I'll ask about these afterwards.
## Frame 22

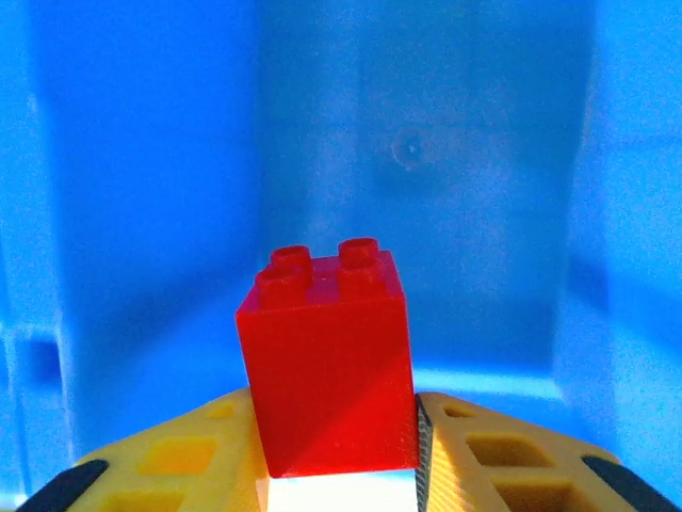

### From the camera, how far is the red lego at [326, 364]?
7.7 centimetres

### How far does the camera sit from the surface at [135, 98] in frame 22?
9.2 centimetres

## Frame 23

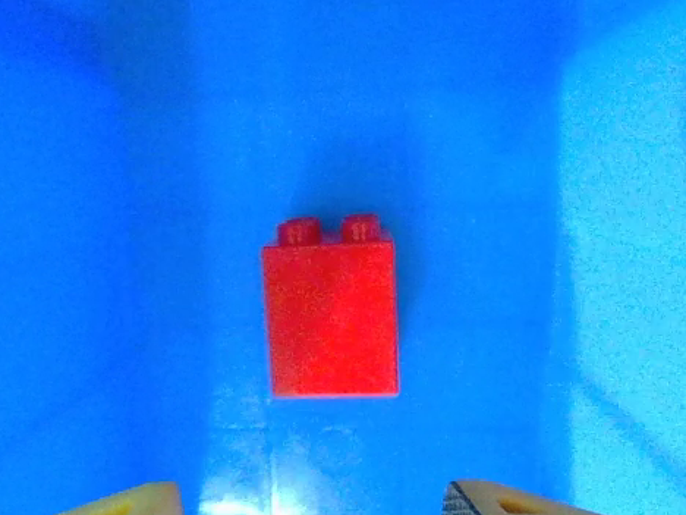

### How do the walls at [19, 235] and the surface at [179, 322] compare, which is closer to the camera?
the walls at [19, 235]

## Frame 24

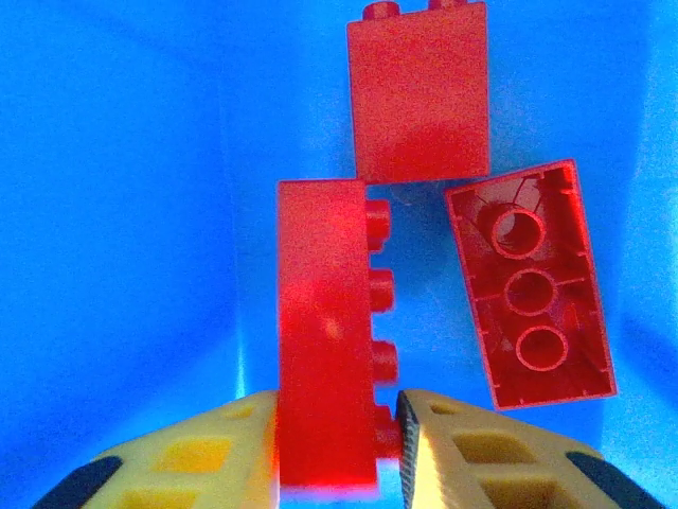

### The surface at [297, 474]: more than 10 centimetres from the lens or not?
no

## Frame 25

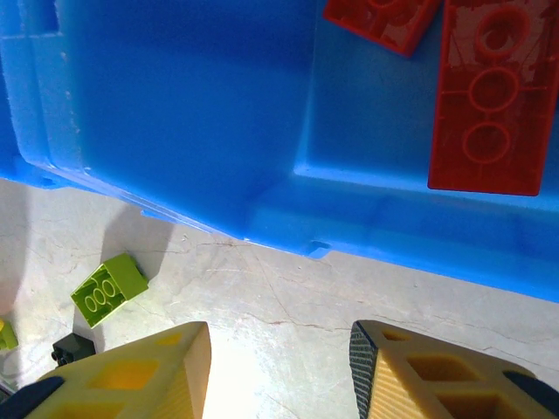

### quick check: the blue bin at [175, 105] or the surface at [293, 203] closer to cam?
the blue bin at [175, 105]

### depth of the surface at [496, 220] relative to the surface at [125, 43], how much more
3.9 centimetres

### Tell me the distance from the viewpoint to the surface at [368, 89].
14.1 centimetres

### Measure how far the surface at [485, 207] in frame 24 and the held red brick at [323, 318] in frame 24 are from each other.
6.7 centimetres

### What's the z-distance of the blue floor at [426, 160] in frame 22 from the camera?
16.6 centimetres

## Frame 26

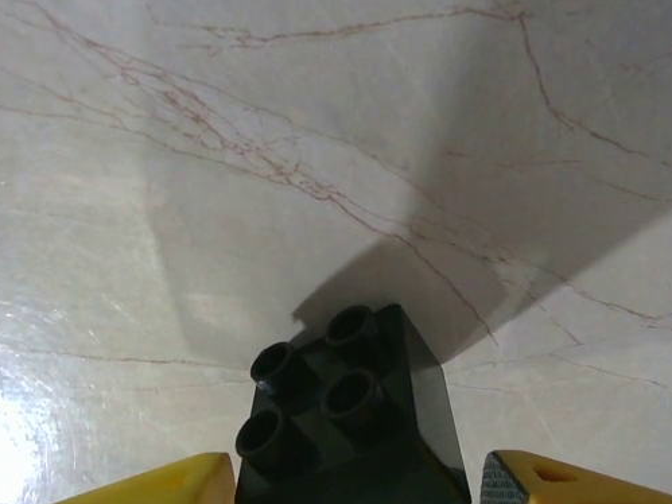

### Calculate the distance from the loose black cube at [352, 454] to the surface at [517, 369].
4.7 centimetres

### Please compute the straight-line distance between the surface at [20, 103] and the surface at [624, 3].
8.6 centimetres

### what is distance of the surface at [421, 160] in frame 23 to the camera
16.3 centimetres

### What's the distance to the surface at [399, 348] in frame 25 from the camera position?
7.2 centimetres

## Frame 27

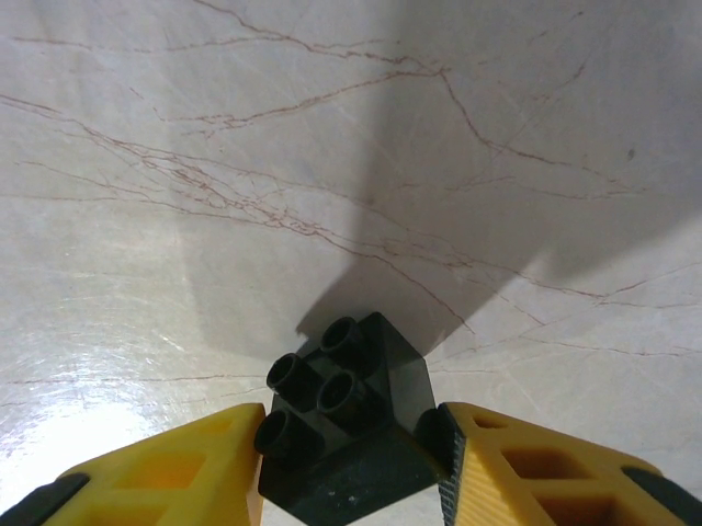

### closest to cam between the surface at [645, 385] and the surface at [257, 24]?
the surface at [257, 24]

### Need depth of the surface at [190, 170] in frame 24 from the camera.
12.3 centimetres

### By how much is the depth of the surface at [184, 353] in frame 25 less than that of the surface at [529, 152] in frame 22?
8.9 centimetres

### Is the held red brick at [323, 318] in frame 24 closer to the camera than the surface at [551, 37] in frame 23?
yes

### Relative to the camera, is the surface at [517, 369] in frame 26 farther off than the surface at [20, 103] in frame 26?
yes

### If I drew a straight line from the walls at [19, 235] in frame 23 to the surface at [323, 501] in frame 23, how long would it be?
12.1 centimetres

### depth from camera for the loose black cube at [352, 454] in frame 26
7.4 centimetres

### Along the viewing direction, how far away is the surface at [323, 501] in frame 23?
18.1 centimetres

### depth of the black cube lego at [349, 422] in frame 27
7.5 centimetres

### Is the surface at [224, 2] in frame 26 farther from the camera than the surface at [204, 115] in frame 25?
no

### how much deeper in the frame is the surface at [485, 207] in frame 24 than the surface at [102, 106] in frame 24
3.1 centimetres

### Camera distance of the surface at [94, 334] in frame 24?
8.9 centimetres

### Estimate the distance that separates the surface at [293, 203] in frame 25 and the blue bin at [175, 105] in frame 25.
5.3 centimetres

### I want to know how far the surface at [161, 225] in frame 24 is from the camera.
11.1 centimetres

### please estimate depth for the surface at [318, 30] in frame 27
7.0 centimetres

